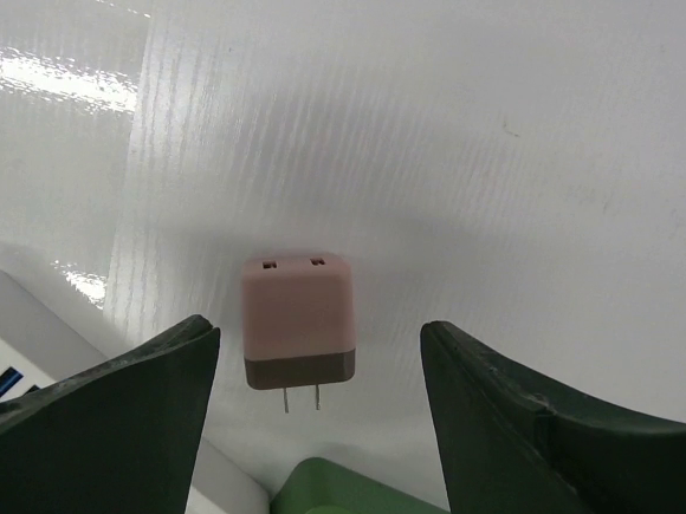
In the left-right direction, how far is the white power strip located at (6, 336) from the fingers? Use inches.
4.0 left
